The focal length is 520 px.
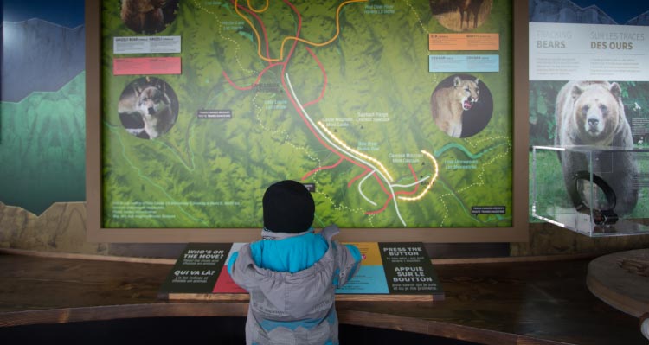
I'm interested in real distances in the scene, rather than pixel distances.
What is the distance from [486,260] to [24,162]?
2279mm

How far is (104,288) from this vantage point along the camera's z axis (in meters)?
2.11

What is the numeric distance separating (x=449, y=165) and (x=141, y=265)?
152 centimetres

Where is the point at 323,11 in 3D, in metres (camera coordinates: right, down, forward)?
(-0.01, -0.75, 2.42)

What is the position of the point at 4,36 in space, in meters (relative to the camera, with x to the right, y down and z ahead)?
(-1.55, -0.66, 2.51)

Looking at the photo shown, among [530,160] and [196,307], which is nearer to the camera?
[196,307]

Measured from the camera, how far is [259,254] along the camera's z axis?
167 centimetres

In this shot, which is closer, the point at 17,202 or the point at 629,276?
the point at 629,276

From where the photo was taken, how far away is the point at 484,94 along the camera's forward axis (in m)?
2.41

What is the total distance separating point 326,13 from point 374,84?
40 cm

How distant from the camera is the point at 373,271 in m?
2.13

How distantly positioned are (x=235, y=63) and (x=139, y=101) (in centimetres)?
49

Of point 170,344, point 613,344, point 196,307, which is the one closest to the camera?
point 613,344

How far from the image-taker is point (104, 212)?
2.46m

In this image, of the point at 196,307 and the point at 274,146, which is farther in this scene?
the point at 274,146

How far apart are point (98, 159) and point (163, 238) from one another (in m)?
0.47

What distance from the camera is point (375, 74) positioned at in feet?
7.95

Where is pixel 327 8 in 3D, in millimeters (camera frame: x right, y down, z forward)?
(14, -767, 2418)

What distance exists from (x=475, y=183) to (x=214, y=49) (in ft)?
4.51

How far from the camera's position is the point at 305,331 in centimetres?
164

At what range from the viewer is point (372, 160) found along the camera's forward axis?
243 cm

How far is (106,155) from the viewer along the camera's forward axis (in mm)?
2461

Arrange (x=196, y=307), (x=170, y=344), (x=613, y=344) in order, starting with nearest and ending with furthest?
(x=613, y=344)
(x=196, y=307)
(x=170, y=344)
